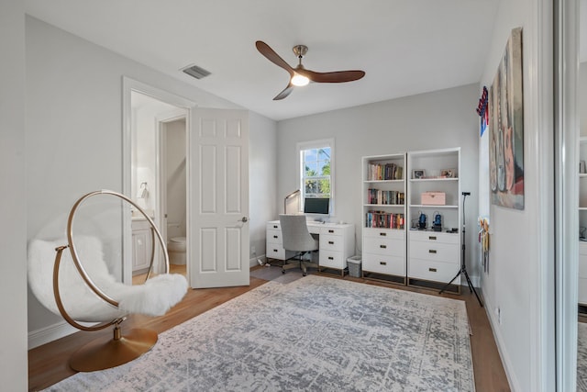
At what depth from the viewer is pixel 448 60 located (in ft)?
9.63

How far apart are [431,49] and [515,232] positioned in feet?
6.47

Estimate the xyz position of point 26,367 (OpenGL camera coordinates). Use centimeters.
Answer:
(-154, -99, -158)

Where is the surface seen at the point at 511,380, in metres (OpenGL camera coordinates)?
(1.35, -1.14, -1.71)

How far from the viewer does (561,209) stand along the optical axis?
116cm

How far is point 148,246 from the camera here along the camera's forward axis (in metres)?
4.29

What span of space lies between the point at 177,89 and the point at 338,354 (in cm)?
337

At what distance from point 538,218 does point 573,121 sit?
426mm

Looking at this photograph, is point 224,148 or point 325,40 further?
point 224,148

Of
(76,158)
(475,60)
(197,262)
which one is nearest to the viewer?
(76,158)

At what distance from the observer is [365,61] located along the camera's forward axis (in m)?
2.96

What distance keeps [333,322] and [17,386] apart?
2162mm

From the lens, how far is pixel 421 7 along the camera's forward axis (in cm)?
213

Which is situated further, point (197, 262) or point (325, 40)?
point (197, 262)

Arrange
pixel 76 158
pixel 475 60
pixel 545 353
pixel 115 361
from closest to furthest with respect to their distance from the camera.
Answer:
pixel 545 353 < pixel 115 361 < pixel 76 158 < pixel 475 60

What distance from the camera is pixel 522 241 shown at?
151 cm

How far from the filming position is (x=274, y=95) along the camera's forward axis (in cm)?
395

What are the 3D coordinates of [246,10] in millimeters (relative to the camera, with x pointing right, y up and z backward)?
(-371, 1455, -2162)

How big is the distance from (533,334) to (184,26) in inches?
124

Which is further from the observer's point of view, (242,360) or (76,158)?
(76,158)

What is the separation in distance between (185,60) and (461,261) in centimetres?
397

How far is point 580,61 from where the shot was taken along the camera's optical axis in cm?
100

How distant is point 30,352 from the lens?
212 cm
